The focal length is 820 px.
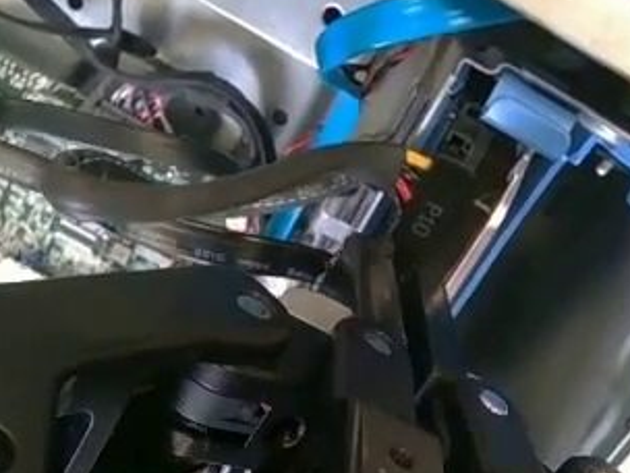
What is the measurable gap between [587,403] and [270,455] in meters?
0.111

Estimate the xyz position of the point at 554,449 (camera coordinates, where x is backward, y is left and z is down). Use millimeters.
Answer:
(-197, -59, 53)

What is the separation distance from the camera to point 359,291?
0.141 m

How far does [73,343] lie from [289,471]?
0.113ft

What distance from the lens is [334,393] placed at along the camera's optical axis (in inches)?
4.01

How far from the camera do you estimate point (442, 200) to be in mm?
163

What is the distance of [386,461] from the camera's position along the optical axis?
0.090 m

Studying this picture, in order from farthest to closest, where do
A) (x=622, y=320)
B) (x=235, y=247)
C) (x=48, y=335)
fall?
(x=622, y=320) > (x=235, y=247) > (x=48, y=335)

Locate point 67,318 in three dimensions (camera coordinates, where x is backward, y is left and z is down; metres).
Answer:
(-0.093, 0.028, 0.009)

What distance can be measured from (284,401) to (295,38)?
124mm

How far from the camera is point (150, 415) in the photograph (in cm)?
10.5

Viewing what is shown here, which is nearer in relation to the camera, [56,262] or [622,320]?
[622,320]

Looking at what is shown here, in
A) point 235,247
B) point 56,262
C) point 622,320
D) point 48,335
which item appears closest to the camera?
point 48,335

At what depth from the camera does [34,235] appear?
32.4 centimetres

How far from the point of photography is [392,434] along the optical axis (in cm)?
9.5

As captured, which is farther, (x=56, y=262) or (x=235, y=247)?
(x=56, y=262)

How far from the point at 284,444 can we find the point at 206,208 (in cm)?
5.1

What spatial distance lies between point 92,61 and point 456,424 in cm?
22.5

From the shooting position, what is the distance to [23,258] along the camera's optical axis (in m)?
0.327

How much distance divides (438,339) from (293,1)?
4.11 inches

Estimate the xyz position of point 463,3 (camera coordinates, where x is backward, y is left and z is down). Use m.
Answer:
(-0.144, -0.025, -0.039)

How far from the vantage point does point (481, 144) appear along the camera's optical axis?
6.26 inches

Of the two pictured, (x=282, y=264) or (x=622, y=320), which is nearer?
(x=282, y=264)
